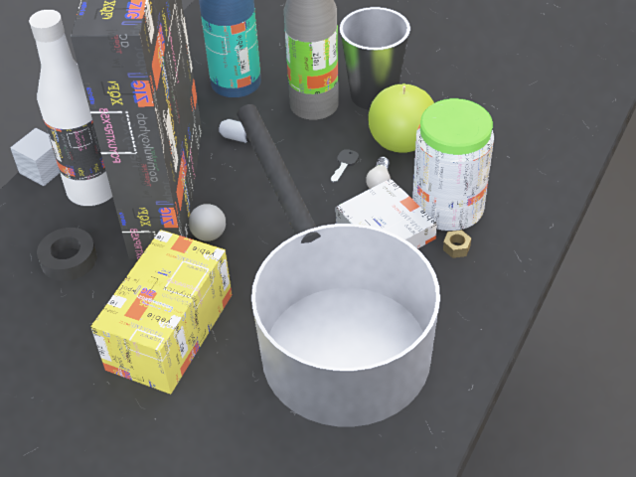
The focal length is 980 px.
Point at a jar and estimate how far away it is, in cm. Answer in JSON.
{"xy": [453, 162], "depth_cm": 98.4}
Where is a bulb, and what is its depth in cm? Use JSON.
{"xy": [378, 173], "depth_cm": 109.1}
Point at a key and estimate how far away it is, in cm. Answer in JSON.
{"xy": [346, 161], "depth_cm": 113.9}
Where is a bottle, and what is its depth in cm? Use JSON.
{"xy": [68, 114], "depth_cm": 100.9}
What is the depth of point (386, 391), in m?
0.874
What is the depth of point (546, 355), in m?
1.685
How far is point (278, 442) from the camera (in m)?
0.899
